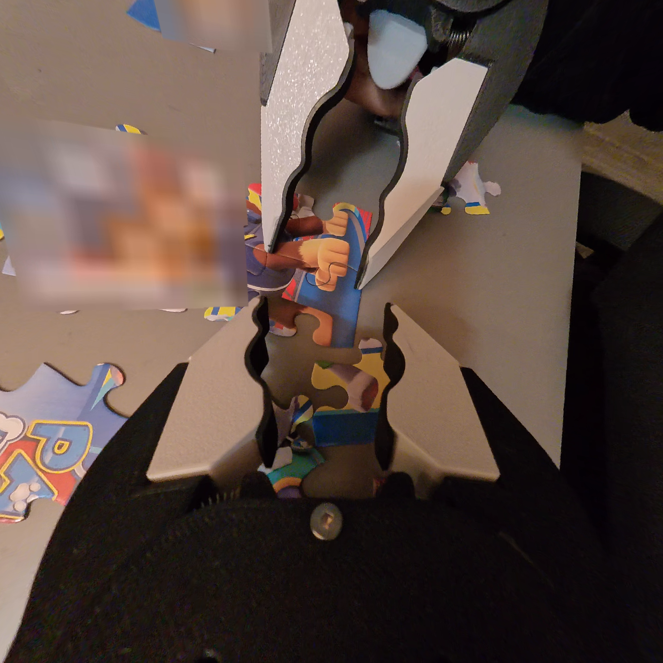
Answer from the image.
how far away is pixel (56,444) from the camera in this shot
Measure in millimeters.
122 mm.
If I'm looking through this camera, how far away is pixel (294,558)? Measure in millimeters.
It's about 46 mm away.
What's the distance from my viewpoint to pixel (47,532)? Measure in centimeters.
I'd say 11.4 cm.
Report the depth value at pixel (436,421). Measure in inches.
Somewhere near 2.9 in.
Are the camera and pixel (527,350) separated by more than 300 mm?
nope
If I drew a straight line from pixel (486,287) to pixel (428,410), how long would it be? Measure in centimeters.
Around 14.3 cm.
